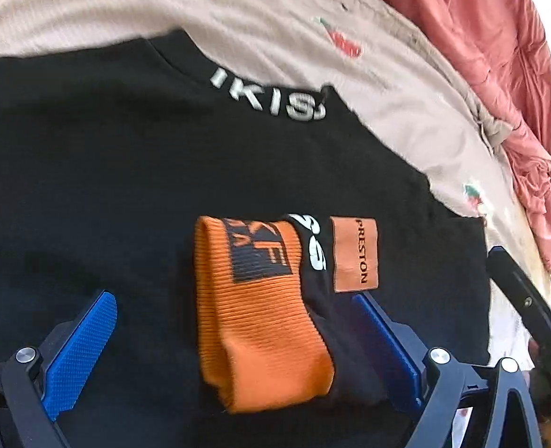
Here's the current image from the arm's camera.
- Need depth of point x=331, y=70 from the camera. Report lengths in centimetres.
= 25.1
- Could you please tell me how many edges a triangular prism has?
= Nine edges
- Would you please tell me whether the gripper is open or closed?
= It is open.
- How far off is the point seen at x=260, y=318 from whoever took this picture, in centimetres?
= 11.3
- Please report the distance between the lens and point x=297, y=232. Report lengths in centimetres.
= 14.6
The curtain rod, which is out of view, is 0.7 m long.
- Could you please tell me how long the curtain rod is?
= 0.7 m
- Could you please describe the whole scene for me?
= A large black piece of fabric with pale lettering is spread over a light patterned cloth, and a folded orange and black fabric item lies on it. Black gripper fingers with blue pads reach in from the bottom and right edges, and some reddish-pink fabric is visible in the top right corner.
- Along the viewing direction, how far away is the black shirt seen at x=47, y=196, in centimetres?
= 9.5
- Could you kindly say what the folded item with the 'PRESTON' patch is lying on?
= It is lying on the large black piece of fabric.
